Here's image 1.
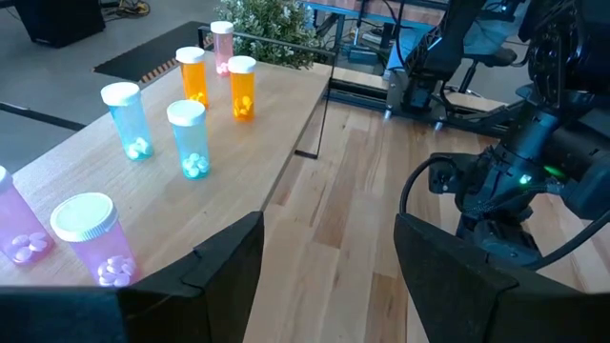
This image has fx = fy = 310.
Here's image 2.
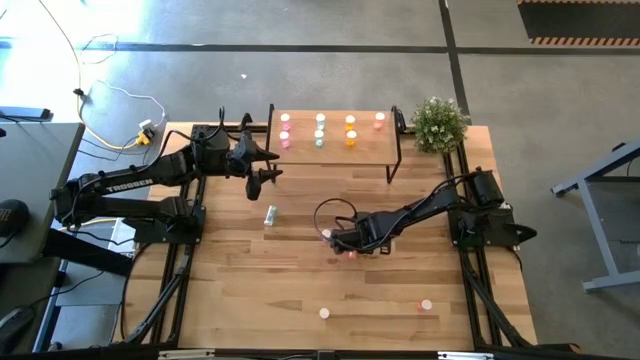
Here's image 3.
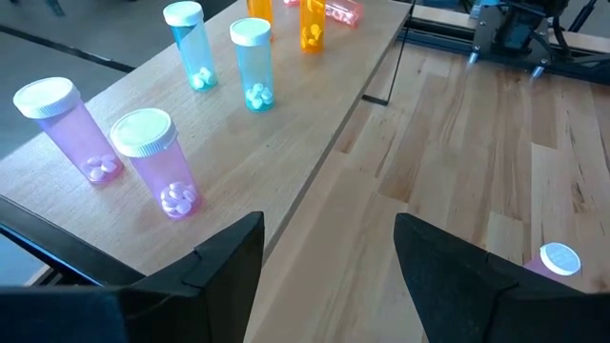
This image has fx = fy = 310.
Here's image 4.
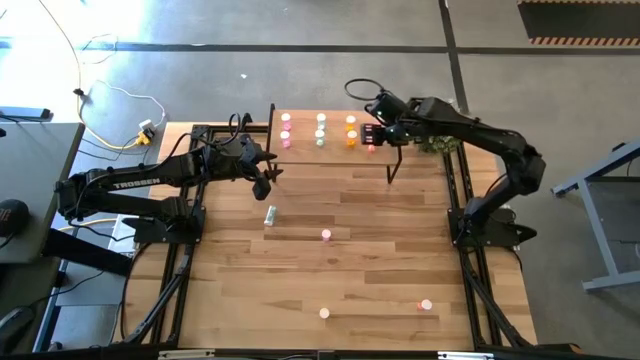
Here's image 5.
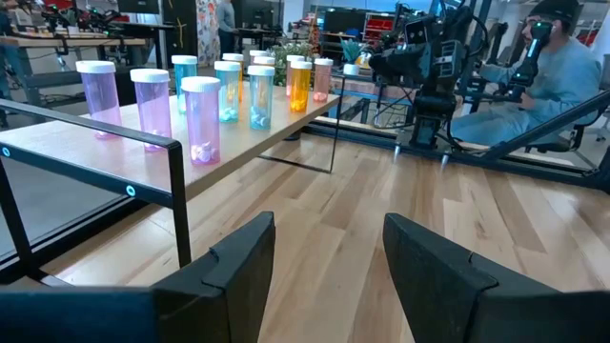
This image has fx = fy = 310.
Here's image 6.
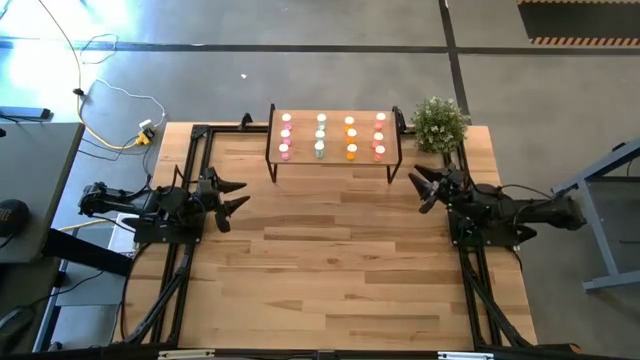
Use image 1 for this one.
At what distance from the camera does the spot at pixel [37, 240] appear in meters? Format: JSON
{"value_m": 0.193}
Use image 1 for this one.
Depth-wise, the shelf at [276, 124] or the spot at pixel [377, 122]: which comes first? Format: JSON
{"value": "shelf at [276, 124]"}
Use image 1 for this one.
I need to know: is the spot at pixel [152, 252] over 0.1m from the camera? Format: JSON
{"value": true}
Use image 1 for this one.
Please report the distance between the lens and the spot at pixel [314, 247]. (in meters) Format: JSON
{"value_m": 0.399}
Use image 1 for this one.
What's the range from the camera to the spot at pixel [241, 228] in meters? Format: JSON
{"value_m": 0.089}
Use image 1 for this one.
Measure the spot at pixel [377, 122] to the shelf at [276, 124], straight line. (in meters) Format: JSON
{"value_m": 0.362}
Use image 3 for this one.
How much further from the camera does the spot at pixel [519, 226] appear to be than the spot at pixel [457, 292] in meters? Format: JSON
{"value_m": 0.273}
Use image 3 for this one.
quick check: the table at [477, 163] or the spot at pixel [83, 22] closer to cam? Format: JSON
{"value": "table at [477, 163]"}
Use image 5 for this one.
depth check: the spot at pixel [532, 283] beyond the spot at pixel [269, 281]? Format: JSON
{"value": false}
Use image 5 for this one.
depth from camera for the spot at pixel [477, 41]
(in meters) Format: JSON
{"value_m": 0.554}
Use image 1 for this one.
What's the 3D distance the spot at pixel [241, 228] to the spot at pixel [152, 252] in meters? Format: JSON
{"value_m": 0.148}
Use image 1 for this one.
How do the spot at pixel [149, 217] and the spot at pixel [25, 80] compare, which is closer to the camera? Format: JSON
{"value": "spot at pixel [149, 217]"}
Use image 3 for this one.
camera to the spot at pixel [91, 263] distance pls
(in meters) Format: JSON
{"value_m": 0.160}
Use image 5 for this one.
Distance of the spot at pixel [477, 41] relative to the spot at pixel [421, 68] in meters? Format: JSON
{"value_m": 0.107}
